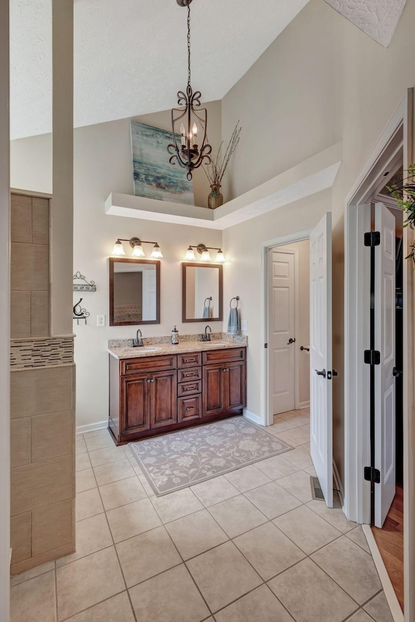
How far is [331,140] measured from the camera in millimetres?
2408

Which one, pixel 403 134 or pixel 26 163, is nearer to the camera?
pixel 403 134

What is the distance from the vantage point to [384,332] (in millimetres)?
1908

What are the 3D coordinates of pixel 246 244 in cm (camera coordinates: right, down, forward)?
(50, -86, 381)

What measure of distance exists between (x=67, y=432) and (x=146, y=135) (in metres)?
3.48

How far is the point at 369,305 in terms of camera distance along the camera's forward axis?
190cm

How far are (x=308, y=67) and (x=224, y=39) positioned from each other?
871mm

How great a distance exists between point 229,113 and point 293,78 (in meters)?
1.37

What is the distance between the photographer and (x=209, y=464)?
2629 millimetres

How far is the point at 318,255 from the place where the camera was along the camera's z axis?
236 cm

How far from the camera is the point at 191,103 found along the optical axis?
2.08 metres

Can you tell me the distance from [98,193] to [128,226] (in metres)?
0.47

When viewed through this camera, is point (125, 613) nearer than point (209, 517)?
Yes

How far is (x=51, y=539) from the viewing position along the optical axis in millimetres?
1656

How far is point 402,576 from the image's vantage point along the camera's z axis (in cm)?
154

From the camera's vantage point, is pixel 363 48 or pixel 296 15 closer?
pixel 363 48

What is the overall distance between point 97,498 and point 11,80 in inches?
122

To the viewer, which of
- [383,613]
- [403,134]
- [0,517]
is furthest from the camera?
[383,613]

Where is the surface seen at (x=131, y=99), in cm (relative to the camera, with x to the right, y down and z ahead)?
(-75, -208, 290)

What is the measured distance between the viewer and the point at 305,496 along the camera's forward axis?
2.20 metres

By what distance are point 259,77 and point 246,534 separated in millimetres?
4362

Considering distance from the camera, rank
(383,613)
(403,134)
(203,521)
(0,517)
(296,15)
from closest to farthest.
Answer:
1. (0,517)
2. (403,134)
3. (383,613)
4. (203,521)
5. (296,15)

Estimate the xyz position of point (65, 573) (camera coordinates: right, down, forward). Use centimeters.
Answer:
(-76, 140, 157)
